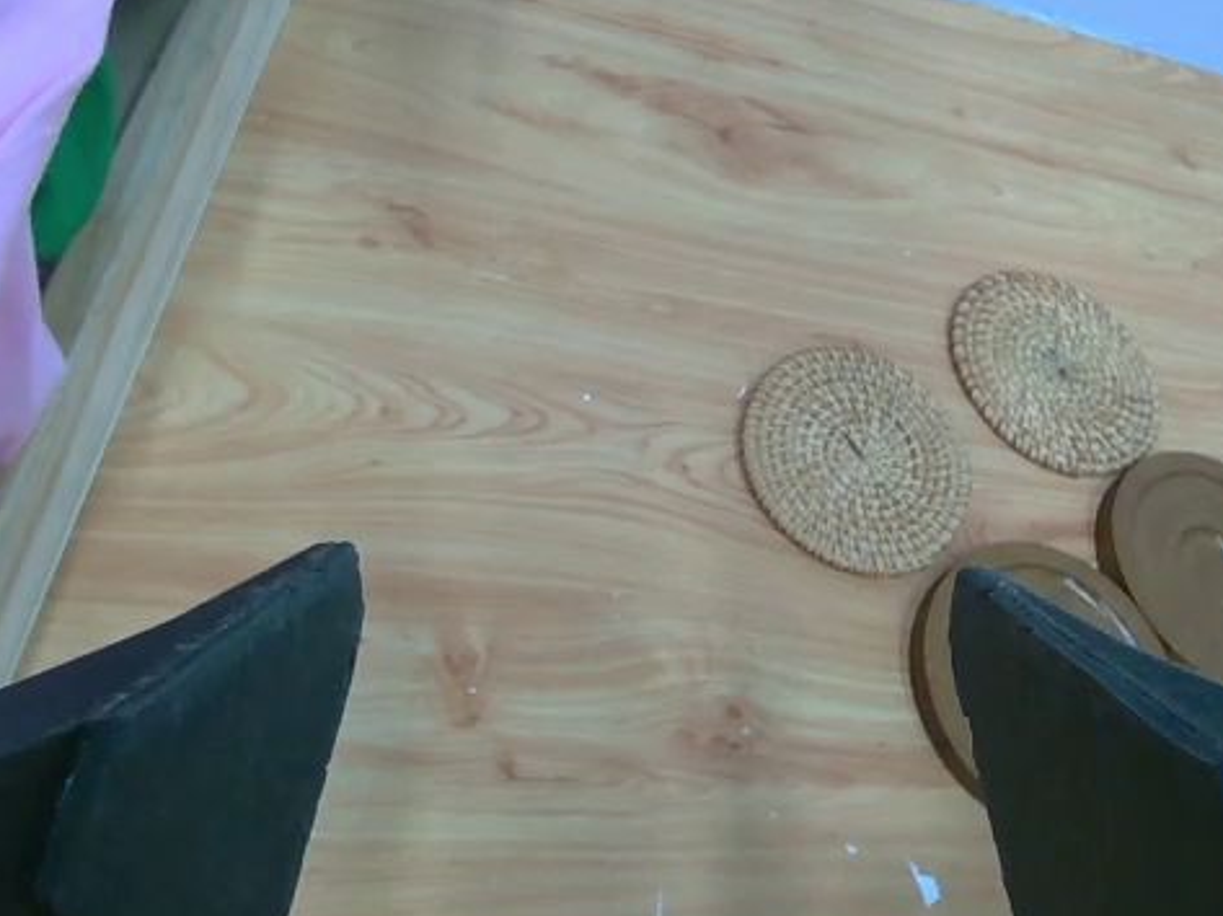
breadth of the woven coaster at (857,467) ... 9.7 cm
the woven coaster at (857,467) observed depth ... 39.9 cm
